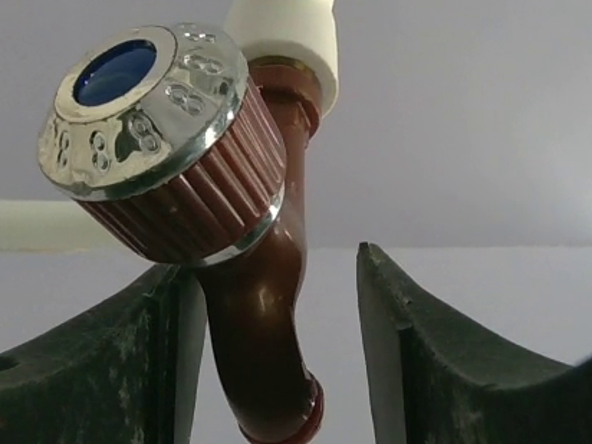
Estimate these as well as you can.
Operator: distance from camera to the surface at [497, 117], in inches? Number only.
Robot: 24.2
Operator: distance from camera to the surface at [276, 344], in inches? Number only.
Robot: 4.8
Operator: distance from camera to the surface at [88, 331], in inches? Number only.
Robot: 3.5
